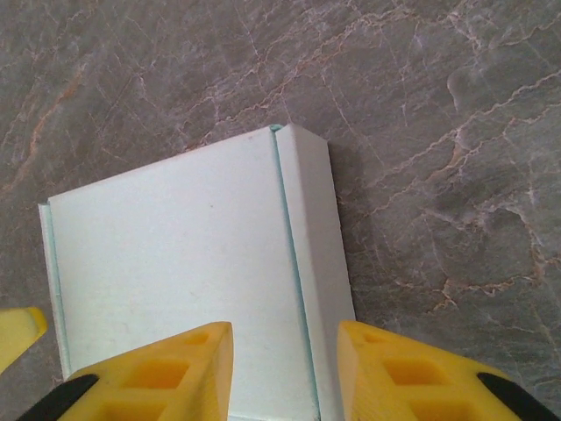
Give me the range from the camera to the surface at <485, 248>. 12.5 centimetres
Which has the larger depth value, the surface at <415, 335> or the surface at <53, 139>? The surface at <53, 139>
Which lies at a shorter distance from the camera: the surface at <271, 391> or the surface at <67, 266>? The surface at <271, 391>
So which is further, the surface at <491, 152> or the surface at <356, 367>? The surface at <491, 152>
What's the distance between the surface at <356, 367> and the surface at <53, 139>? 27.3 centimetres
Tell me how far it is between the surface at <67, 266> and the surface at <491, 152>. 20.0 centimetres
